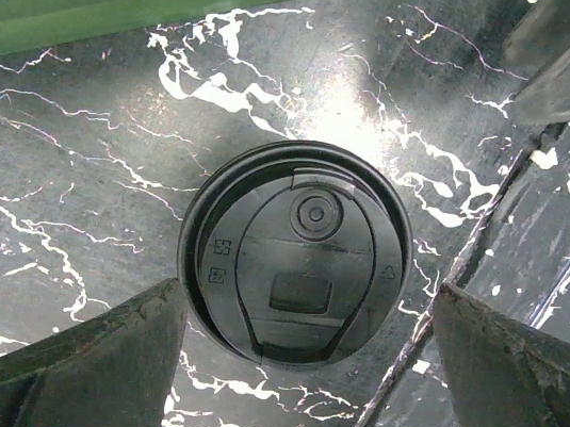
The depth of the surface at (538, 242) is 307 millimeters.
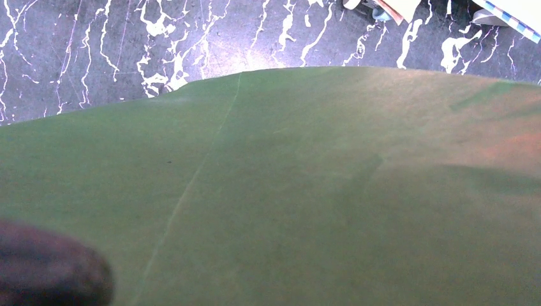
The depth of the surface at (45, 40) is 239 millimeters.
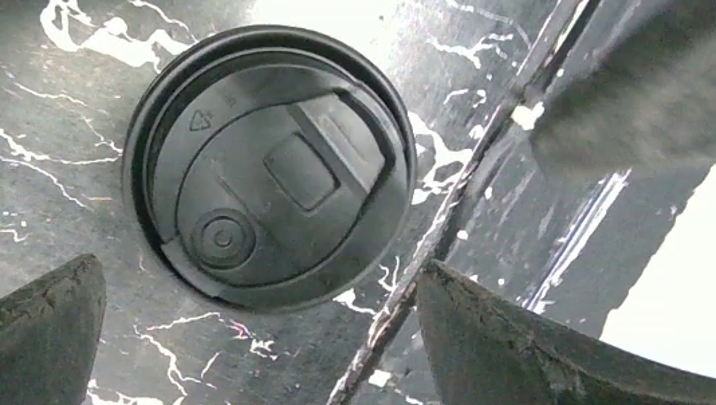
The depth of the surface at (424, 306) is 145 millimeters.
